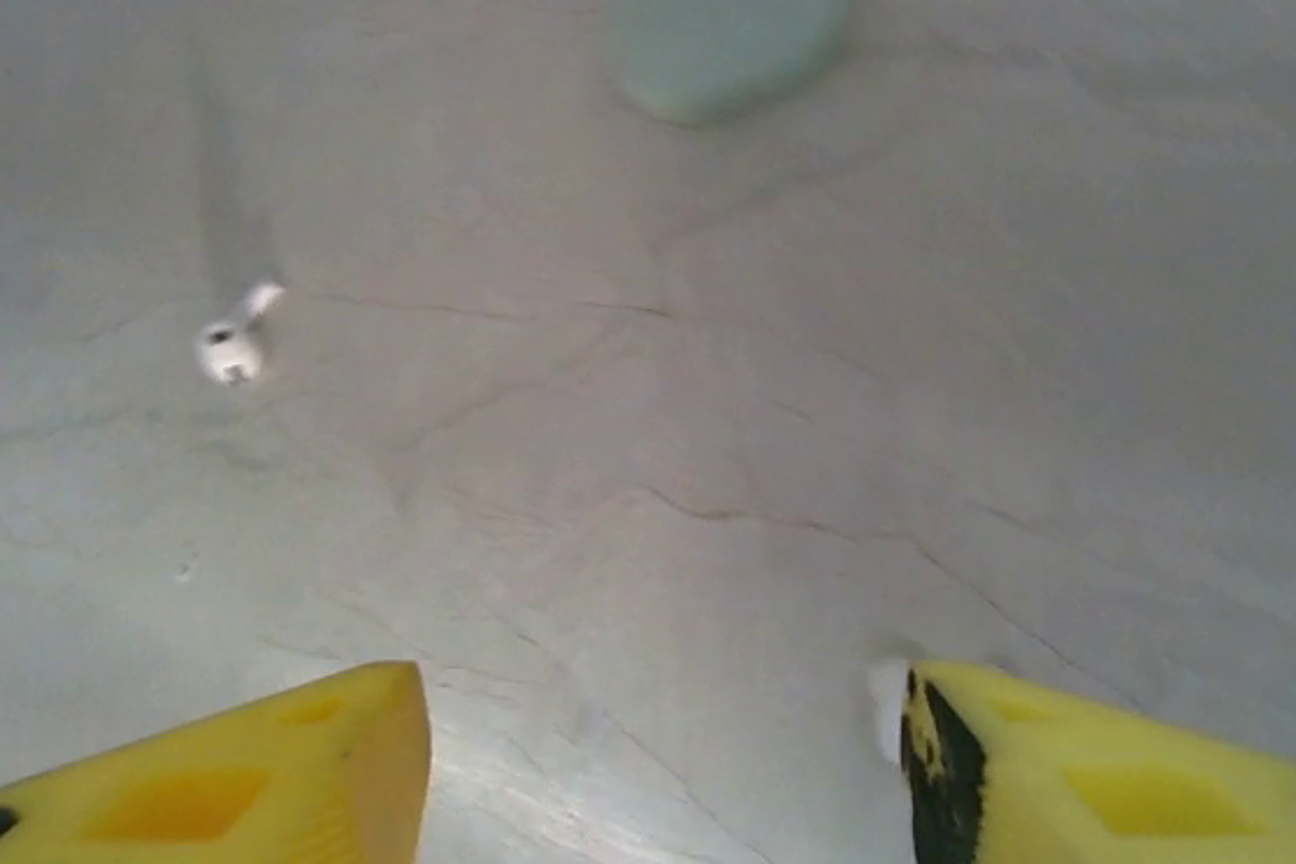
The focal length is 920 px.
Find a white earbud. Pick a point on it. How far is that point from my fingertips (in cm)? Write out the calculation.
Where the fingertips would meet: at (663, 709), depth ≈ 9.3 cm
White earbud: at (228, 349), depth ≈ 25.3 cm
Ahead = object depth − fingertip depth = 25.3 − 9.3 = 16.0 cm
Right of the fingertips ≈ -11.8 cm
Down from the fingertips ≈ -4.0 cm
Total distance = √(ahead² + right² + down²) = √(16.0² + (-11.8)² + (-4.0)²) = 20.3 cm
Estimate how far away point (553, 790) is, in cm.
23.1
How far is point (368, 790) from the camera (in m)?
0.077
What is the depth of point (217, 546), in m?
0.264
